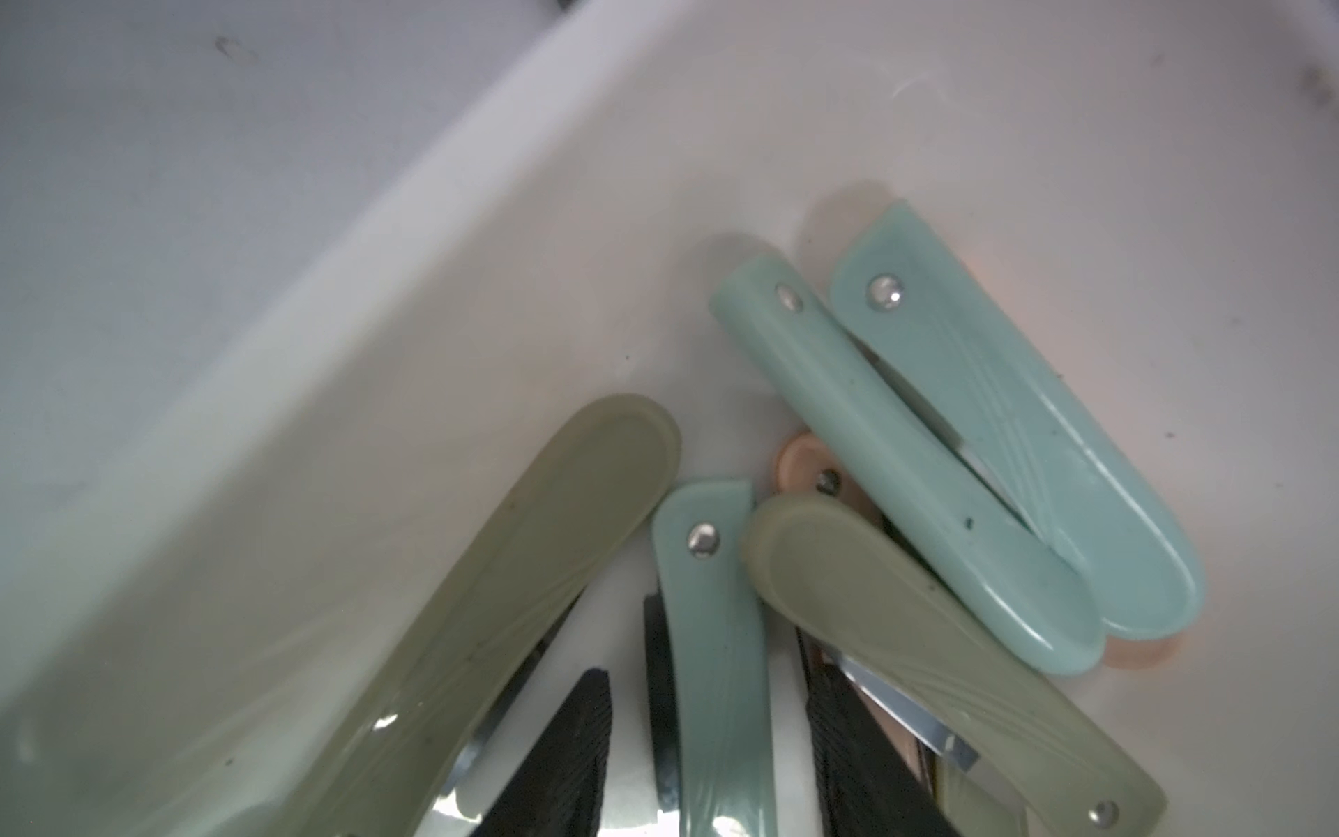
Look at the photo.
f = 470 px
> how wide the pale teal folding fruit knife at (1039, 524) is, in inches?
1.5
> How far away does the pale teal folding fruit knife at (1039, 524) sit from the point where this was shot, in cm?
8.7
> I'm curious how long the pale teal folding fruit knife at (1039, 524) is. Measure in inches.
3.4
